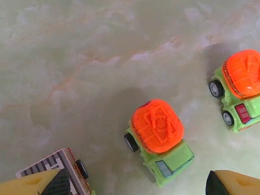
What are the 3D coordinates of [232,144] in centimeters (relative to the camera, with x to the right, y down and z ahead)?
(7.4, 3.4, 17.5)

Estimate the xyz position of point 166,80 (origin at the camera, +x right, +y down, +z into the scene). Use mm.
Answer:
(27, -13, 183)

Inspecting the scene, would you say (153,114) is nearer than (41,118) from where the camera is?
Yes

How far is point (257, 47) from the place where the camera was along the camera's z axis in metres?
0.197

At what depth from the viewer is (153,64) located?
0.186m

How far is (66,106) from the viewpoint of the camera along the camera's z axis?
0.568 ft

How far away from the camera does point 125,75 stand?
7.17 inches

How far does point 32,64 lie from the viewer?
0.587 ft

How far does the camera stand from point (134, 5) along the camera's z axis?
19.8 centimetres

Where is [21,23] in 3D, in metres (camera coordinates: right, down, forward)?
(-0.083, -0.056, 0.186)

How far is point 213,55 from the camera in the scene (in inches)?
7.55

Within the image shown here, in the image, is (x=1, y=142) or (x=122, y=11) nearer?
(x=1, y=142)

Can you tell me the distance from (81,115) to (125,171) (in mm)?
48

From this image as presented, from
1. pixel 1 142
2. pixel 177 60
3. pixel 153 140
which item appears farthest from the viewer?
pixel 177 60

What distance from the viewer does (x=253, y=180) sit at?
7.9 cm

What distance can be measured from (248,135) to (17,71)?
0.173m

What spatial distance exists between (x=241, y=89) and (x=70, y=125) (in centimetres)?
11.5

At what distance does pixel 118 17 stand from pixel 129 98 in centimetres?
6.7

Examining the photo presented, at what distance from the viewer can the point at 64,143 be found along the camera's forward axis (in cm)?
16.7

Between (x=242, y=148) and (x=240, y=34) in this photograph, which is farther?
(x=240, y=34)

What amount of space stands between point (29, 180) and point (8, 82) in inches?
4.49

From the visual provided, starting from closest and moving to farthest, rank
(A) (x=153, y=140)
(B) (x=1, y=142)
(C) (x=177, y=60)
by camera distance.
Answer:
(A) (x=153, y=140)
(B) (x=1, y=142)
(C) (x=177, y=60)

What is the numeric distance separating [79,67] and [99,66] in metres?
0.015
